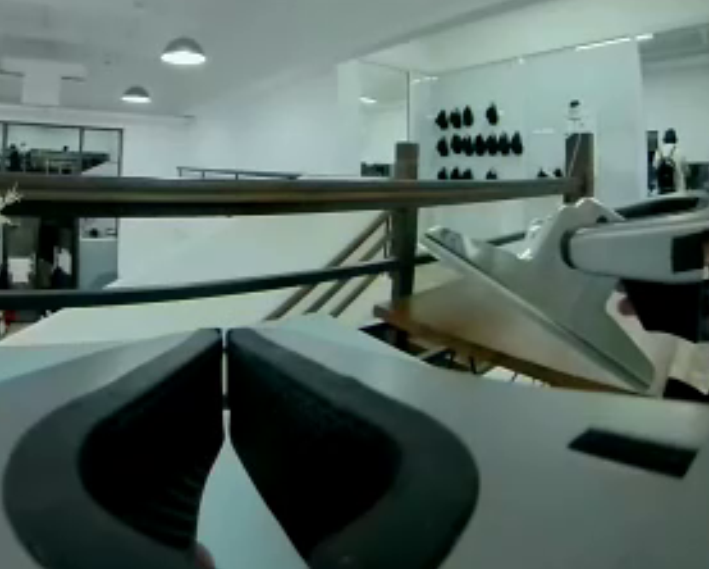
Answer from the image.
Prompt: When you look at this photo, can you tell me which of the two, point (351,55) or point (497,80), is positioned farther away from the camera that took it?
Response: Point (497,80).

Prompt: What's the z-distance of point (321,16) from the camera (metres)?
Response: 3.04 metres.

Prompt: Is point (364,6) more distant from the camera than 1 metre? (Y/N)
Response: Y.

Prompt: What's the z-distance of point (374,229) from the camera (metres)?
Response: 2.97 metres.

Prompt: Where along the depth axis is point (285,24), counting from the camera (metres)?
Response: 3.32 metres.

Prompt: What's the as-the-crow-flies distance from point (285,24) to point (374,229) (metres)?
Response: 2.37 metres.

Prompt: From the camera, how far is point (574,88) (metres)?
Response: 3.45 metres.

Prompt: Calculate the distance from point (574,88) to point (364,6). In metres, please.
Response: 2.23 metres.

